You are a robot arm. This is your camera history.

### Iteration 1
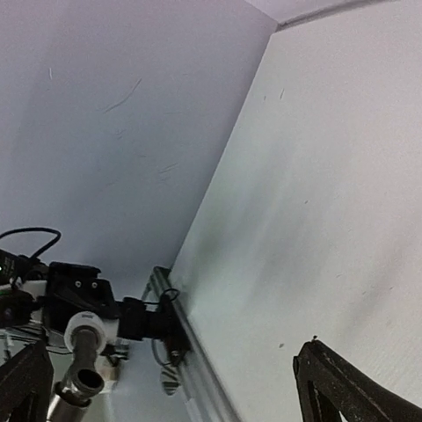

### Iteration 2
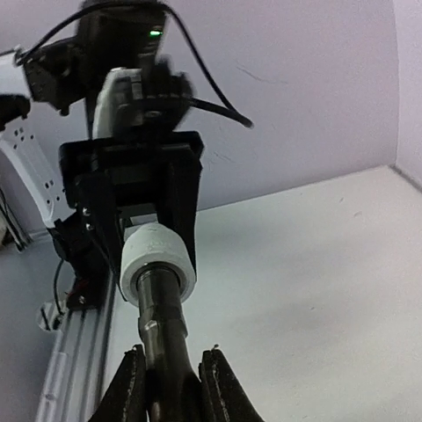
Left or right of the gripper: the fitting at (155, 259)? Left.
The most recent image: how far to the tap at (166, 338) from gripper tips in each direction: Left by 0.005 m, up by 0.003 m, forward by 0.009 m.
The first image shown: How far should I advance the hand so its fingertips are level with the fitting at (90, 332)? 0.113 m.
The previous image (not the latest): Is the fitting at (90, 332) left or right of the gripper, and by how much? Left by 0.076 m.
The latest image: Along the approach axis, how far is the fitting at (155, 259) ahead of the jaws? 0.054 m.
